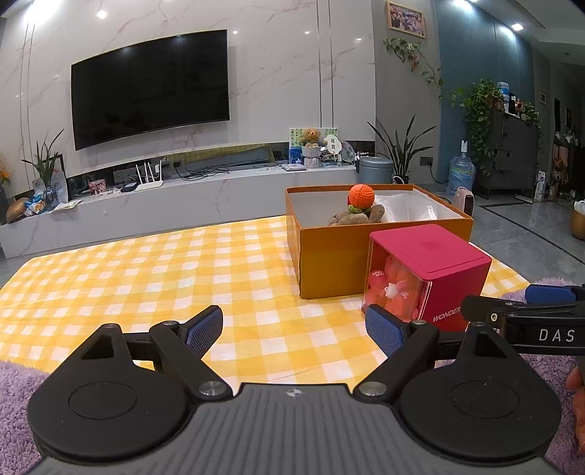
[request] So how far is the yellow checked cloth at (x=146, y=278) from the orange box at (x=331, y=263), in meters?
[reply] 0.33
[request] So how far is the long white TV console at (x=146, y=208) from the wall TV at (x=150, y=86), in meters?
[reply] 0.86
[request] So how far is the brown plush toy at (x=357, y=216) from the orange knitted ball at (x=361, y=196), in meters?
[reply] 0.05
